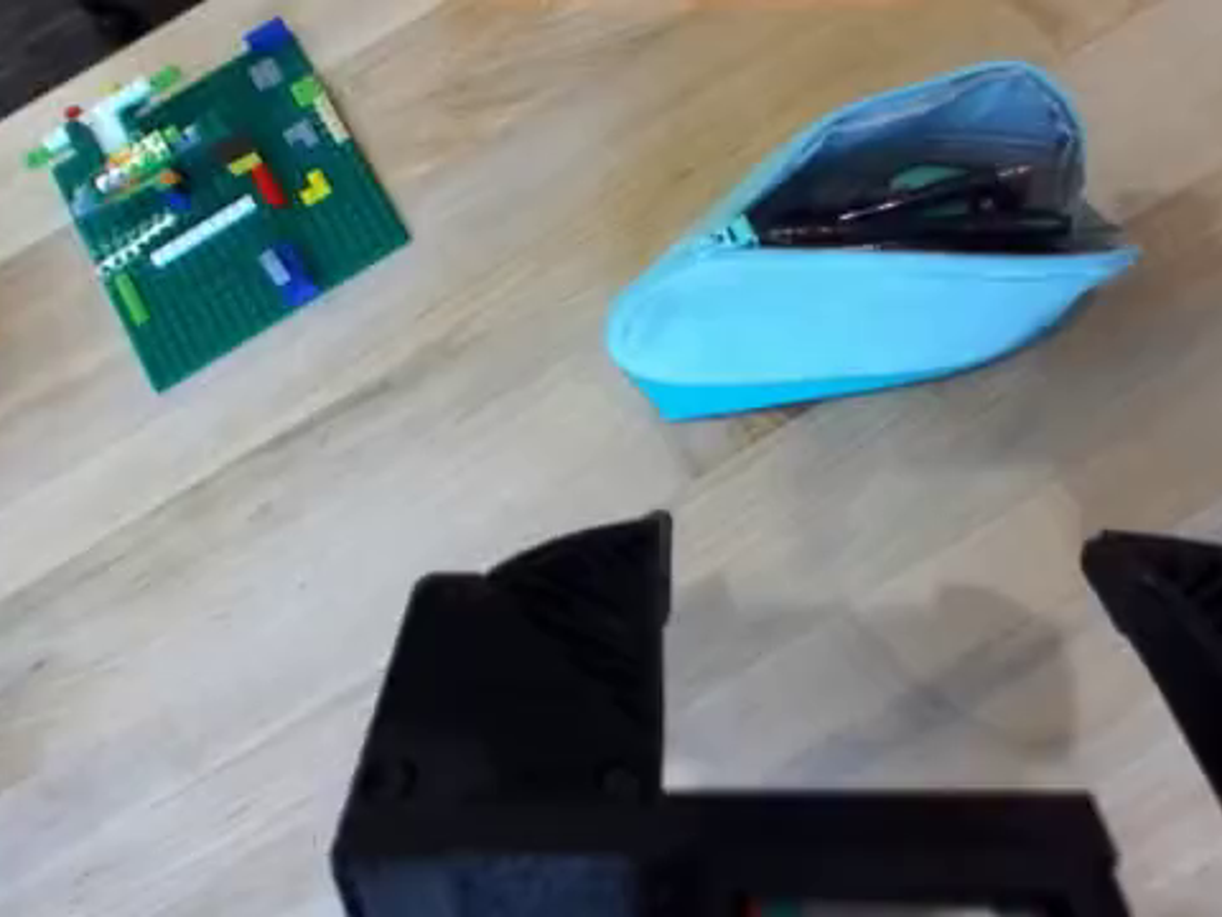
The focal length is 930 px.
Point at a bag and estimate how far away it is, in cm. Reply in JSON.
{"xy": [823, 296], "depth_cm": 39.1}
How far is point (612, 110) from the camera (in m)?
0.509
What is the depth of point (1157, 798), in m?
0.410
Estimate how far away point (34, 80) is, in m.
1.547
